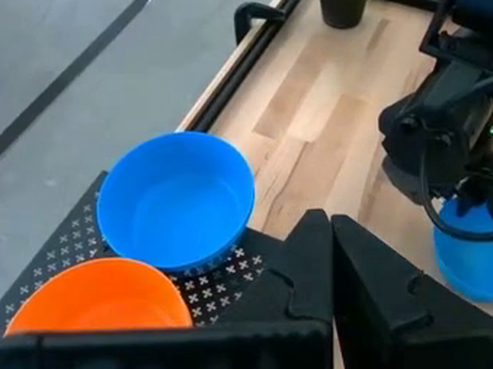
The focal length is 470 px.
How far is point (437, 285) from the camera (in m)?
0.071
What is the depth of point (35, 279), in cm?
37.6
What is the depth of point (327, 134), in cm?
62.7
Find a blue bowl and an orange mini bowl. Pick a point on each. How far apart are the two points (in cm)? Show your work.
Blue bowl: at (176, 198), depth ≈ 40.4 cm
Orange mini bowl: at (111, 294), depth ≈ 33.0 cm
Difference in the image plane ≈ 6.6 cm
Depth difference = 40.4 - 33.0 = 7.4 cm
Total distance = √(difference in the image plane² + depth difference²) = √(6.6² + 7.4²) = 9.9 cm
